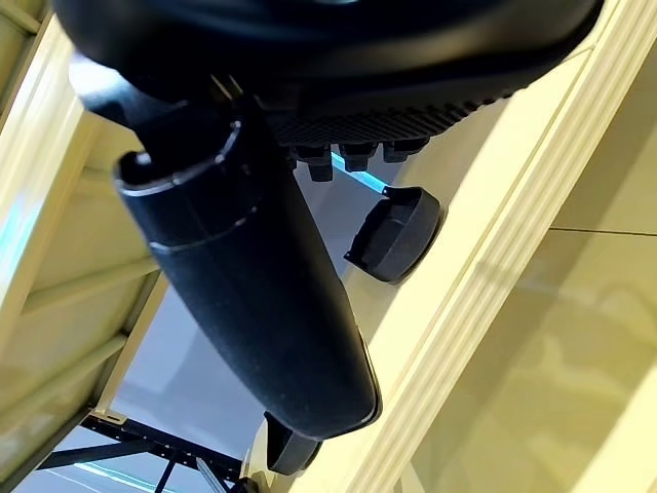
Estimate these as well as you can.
the depth at the surface at column 305, row 217? 6.5cm
How far is the surface at column 18, row 101 beyond the surface at column 278, row 320 as seen from the camera? 17.3cm
What's the straight distance from the surface at column 374, row 109 over to the surface at column 235, row 226? 3.4cm
For this photo, is the surface at column 400, row 458 or the surface at column 235, row 226 closer to the camera? The surface at column 235, row 226
Which is closest to the camera between the surface at column 374, row 109 and the surface at column 342, row 451? The surface at column 374, row 109
